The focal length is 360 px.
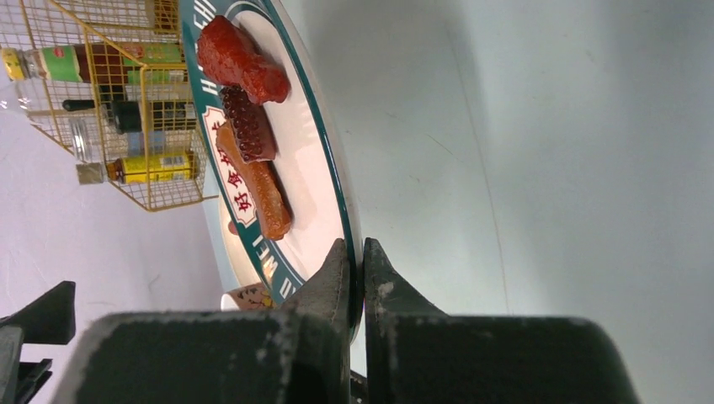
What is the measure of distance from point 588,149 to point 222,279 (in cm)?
74.9

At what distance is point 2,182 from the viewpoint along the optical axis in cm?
63.2

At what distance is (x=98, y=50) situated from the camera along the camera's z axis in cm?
42.1

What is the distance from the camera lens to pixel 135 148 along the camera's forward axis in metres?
0.52

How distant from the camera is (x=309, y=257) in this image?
20.0 cm

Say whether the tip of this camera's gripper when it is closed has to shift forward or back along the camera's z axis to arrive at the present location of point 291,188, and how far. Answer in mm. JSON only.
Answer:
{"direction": "forward", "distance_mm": 41}

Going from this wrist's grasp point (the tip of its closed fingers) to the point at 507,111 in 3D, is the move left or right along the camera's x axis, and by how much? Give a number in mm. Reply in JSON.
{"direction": "right", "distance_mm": 78}

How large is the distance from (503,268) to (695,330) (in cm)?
8.6

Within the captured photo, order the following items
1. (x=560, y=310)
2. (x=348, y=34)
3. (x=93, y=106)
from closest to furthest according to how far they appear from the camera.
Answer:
(x=560, y=310)
(x=348, y=34)
(x=93, y=106)

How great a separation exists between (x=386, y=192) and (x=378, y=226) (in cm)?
3.3

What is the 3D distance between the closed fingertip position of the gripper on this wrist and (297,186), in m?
0.05

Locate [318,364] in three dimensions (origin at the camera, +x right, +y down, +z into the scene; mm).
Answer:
(-5, 18, 41)

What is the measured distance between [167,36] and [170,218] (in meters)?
0.43

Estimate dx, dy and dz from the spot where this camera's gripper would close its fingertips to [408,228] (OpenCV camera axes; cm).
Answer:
(3.7, 0.2, 12.3)

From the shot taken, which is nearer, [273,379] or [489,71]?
[273,379]

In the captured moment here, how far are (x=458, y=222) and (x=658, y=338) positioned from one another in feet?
0.37

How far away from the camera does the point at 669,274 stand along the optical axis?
15.0 centimetres

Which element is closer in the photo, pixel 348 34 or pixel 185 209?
pixel 348 34

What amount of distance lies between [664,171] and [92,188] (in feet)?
2.83

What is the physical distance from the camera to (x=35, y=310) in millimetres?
390

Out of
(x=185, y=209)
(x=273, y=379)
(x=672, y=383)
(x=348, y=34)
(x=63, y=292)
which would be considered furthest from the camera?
(x=185, y=209)

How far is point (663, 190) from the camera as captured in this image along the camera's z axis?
0.477 ft

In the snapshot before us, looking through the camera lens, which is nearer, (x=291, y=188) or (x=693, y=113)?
(x=693, y=113)

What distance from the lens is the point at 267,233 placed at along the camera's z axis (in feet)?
0.69

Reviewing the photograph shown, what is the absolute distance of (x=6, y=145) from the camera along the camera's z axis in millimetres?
638

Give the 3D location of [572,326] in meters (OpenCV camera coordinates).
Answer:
(0.020, 0.012, 0.034)

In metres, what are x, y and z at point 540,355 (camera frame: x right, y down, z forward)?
(0.016, 0.013, 0.032)
